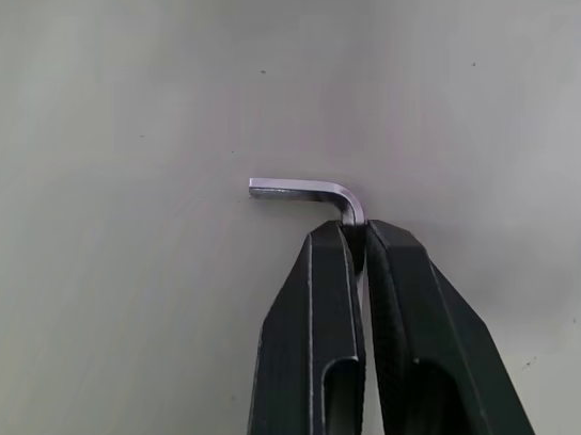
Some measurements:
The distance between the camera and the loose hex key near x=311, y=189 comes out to 10 cm.
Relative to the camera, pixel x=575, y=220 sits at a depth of 10 cm.
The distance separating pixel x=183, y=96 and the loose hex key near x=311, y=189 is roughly 4 cm.
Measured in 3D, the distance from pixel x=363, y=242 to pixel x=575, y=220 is 5 cm.
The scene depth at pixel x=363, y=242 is 9 cm.
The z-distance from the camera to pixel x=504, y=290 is 10 cm.
